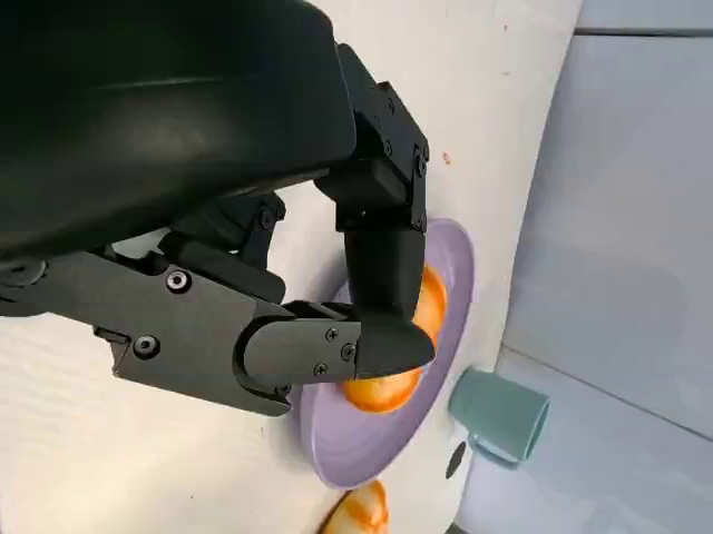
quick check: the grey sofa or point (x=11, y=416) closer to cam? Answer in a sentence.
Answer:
I can't answer that: there isn't a grey sofa in the photo.
What's the camera-distance offset of the teal mug @ (x=501, y=418) beyond point (x=210, y=500)? (Unit: inches) Tell me briefly.
Answer:
10.0 inches behind.
Where along the depth axis is point (x=630, y=246), counting from the camera? (Unit: inches) Tell me briefly.
Answer:
Around 18.8 inches.
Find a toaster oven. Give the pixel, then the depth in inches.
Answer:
This photo doesn't show any toaster oven.
Point (x=194, y=456) — depth? (Unit: inches) Answer in a sentence.
Answer:
I'd say 8.1 inches.
